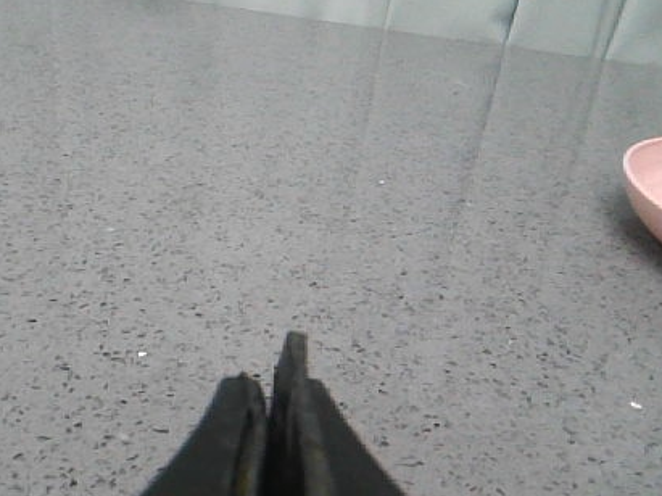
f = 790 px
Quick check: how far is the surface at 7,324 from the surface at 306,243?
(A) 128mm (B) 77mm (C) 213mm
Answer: (A) 128mm
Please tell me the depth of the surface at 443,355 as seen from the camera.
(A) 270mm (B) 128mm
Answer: (A) 270mm
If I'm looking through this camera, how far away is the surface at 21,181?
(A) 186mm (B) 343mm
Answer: (B) 343mm
